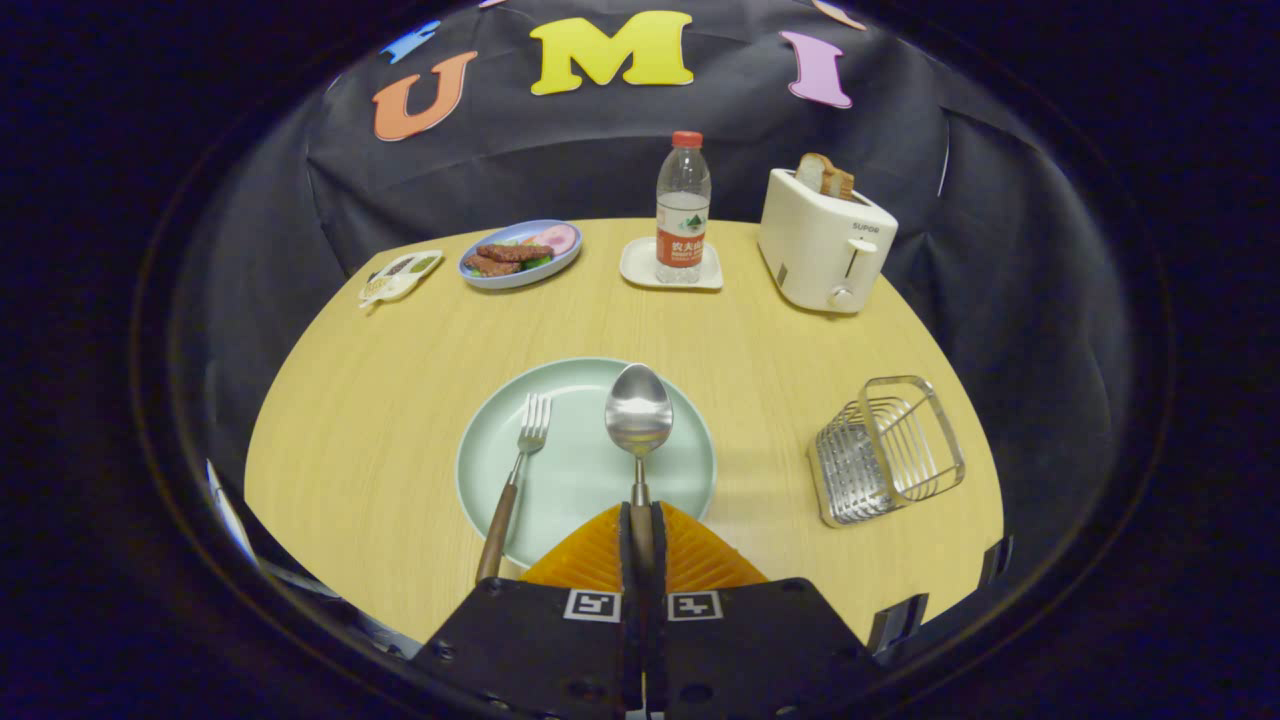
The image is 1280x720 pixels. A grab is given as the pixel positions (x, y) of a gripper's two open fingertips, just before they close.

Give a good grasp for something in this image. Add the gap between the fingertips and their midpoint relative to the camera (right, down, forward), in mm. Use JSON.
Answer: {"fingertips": [[485, 515], [540, 523]], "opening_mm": 47, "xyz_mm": [-104, 133, 202]}

